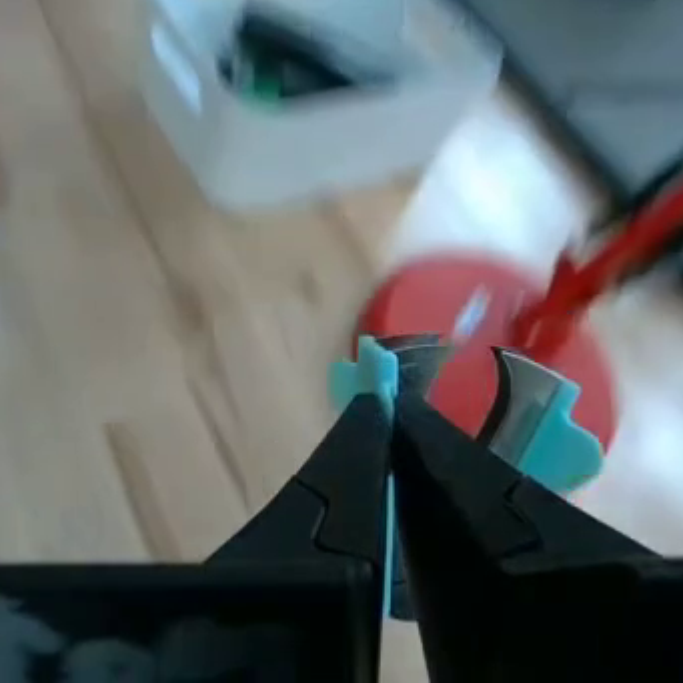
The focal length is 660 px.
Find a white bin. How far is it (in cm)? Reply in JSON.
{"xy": [273, 159], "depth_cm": 34.2}
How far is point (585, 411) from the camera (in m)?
0.340
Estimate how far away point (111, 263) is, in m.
0.331
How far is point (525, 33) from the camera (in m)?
2.560
